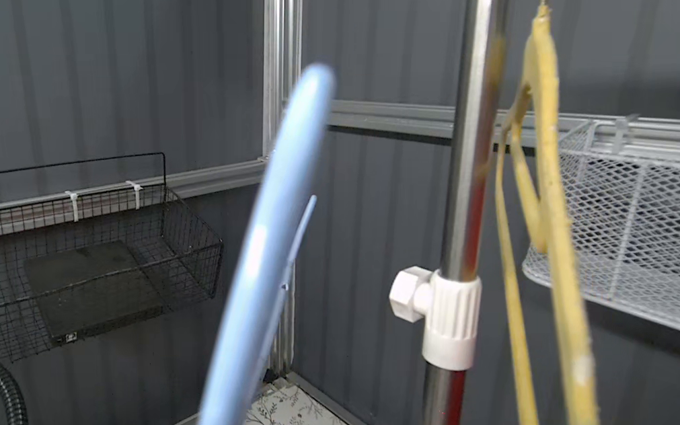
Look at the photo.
[request] which of the point at [279, 198] and the point at [672, 118] does the camera see from farther away
[reply] point at [672, 118]
[request] From the camera, how far is the point at [155, 420]? (Unit: cm) Roughly is fine. Just the number.
[reply] 70
[request] the point at [185, 66] vs the point at [633, 141], which is further away
[reply] point at [185, 66]
[request] distance from camera to the point at [46, 85]? (Unit: cm) Roughly is fine. Just the number.
[reply] 48
[request] i need the depth for the point at [622, 95]
(Unit: cm) Roughly is fine. Just the number.
[reply] 51
[request] If you measured straight from the point at [279, 198] to the point at [46, 85] with a ruler, what would you get? (Unit: cm) Roughly is fine. Just the number.
[reply] 57
